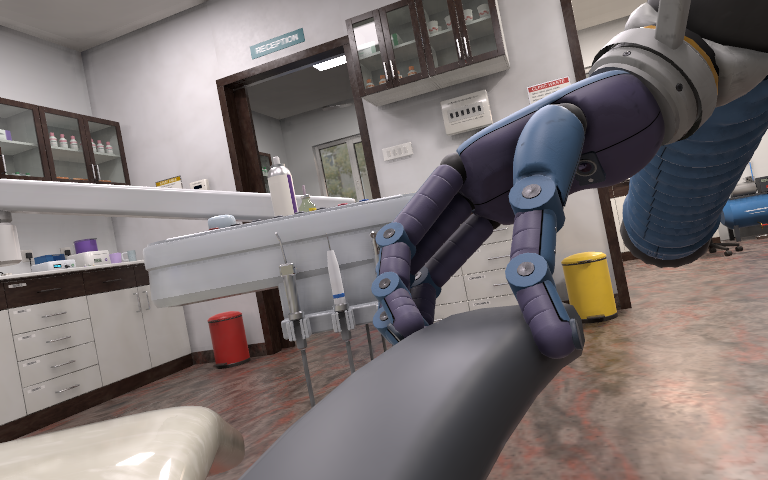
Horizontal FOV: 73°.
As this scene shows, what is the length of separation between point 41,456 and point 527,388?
0.528m

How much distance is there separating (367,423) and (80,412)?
3.657m

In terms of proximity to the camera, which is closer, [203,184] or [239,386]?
[239,386]

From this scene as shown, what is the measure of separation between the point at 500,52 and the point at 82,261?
315.3 cm

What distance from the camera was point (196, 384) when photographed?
10.881 feet

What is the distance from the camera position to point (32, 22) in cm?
379.2

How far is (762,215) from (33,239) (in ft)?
21.603

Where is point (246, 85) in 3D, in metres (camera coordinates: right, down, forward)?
(-1.070, -1.203, 4.013)

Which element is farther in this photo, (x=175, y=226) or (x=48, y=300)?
(x=175, y=226)

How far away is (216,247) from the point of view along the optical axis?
842 millimetres

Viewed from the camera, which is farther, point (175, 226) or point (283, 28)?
point (175, 226)

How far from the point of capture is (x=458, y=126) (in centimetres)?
331.6

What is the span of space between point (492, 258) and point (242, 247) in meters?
2.183

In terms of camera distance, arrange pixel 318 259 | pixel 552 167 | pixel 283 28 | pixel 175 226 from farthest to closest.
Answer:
pixel 175 226 → pixel 283 28 → pixel 318 259 → pixel 552 167

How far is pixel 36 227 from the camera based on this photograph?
3717 mm

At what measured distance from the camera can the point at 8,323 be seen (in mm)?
2838

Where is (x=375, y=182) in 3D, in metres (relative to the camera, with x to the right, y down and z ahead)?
(-0.059, -0.399, 3.577)

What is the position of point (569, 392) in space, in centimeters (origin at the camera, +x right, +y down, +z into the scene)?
(66.8, 54.9, 185.8)

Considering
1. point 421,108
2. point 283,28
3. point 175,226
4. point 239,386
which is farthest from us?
point 175,226

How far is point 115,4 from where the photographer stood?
3.765 m

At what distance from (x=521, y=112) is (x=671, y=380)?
186.0 cm

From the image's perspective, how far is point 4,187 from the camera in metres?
1.048

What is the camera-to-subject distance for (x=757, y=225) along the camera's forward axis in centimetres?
568.3
